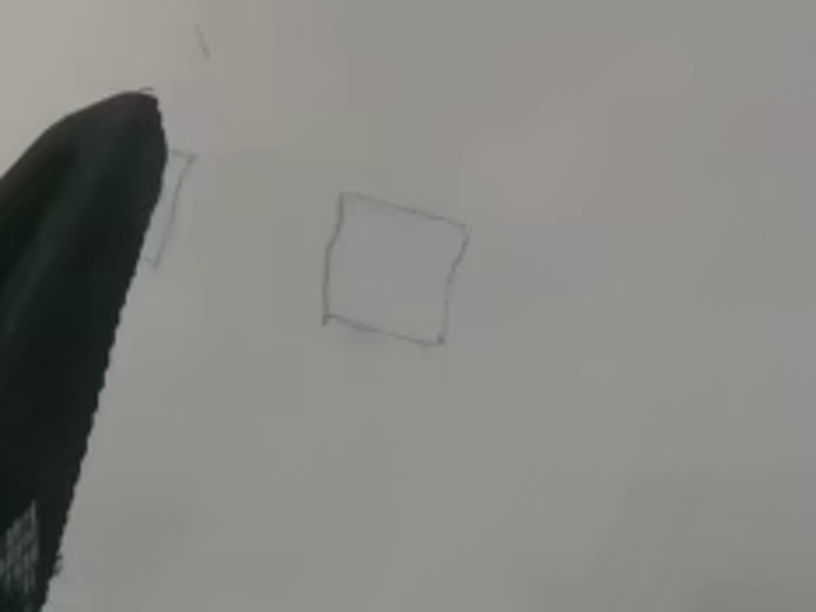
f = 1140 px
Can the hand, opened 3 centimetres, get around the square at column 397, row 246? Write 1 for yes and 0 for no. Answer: 0
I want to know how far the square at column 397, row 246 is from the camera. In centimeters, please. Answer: Depth: 43.3 centimetres.
